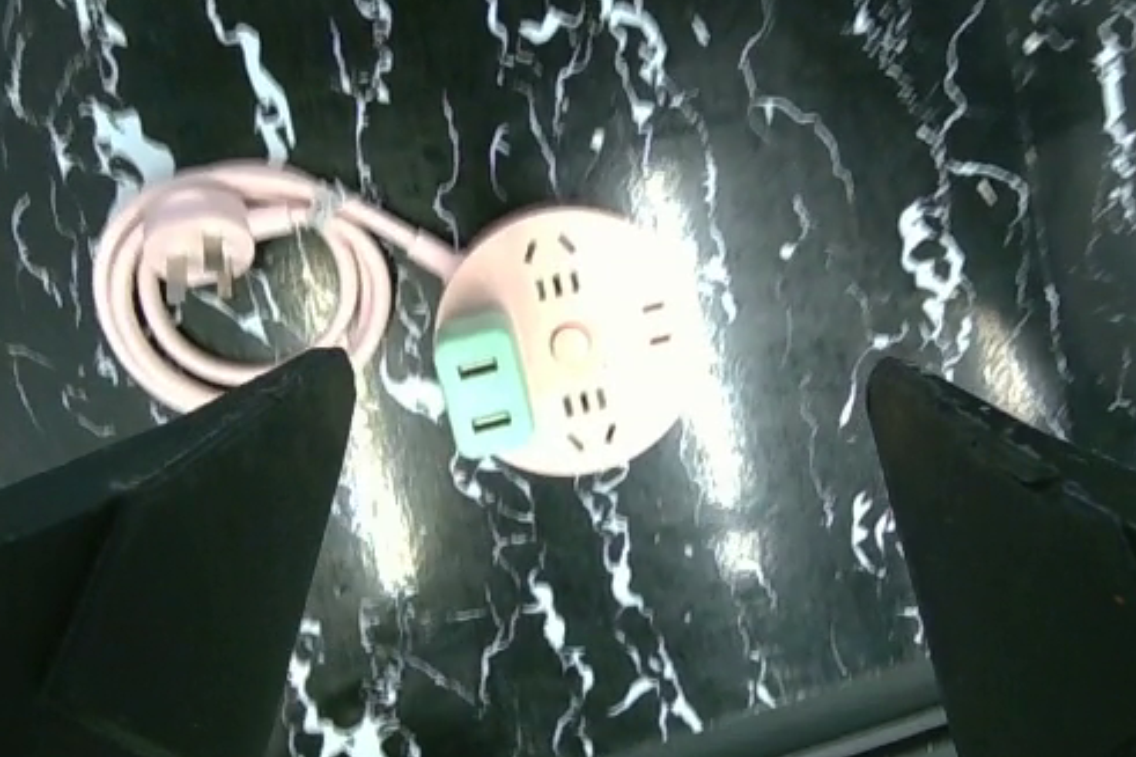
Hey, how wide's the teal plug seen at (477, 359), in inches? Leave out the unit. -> 1.0
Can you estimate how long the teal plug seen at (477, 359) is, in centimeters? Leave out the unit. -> 4.4
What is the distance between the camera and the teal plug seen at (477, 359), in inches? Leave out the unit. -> 11.2
